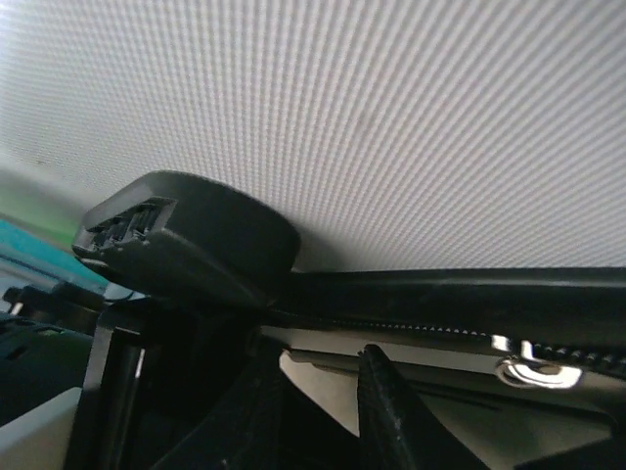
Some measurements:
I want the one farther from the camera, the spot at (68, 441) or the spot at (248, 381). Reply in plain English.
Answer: Looks like the spot at (68, 441).
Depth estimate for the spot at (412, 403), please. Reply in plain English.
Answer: 6.4 cm.
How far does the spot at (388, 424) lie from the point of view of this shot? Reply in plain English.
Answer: 5.9 cm, roughly.
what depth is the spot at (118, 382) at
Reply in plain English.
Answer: I'd estimate 11.8 cm.
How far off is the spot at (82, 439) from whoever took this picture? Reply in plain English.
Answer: Estimated at 11.1 cm.
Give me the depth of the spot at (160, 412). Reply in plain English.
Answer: The depth is 12.4 cm.
